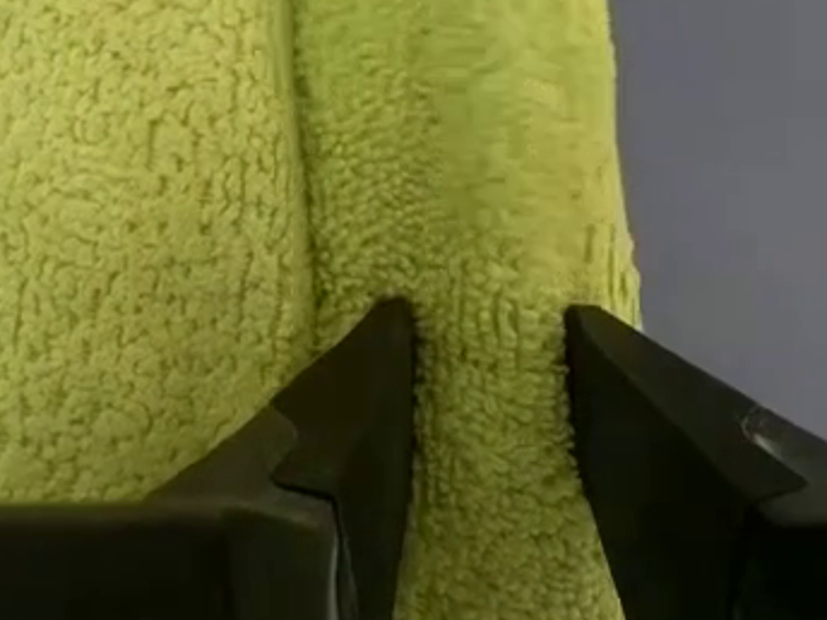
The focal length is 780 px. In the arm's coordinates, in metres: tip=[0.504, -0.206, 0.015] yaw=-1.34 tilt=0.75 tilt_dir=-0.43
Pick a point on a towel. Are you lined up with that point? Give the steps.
Towel: at (482, 253)
Going straight down, the gripper lands at: (487, 347)
Offset right in the image: about -0.008 m
Offset up in the image: about 0.011 m
Image right, in the arm's axes = (cos(yaw), sin(yaw)) = (cos(-1.34), sin(-1.34)) = (0.229, -0.973)
Image up, in the arm's axes = (-sin(yaw), cos(yaw)) = (0.973, 0.229)
Move = offset right * image right + offset up * image up = -0.008 * (0.229, -0.973) + 0.011 * (0.973, 0.229) = (0.009, 0.010) m
Goal = tip + move = (0.504, -0.206) + (0.009, 0.010) = (0.513, -0.196) m
Length of the move = sqrt(0.009^2 + 0.010^2) = 0.013 m
Lined up (within 0.02 m)? 0.013 < 0.02, so yes
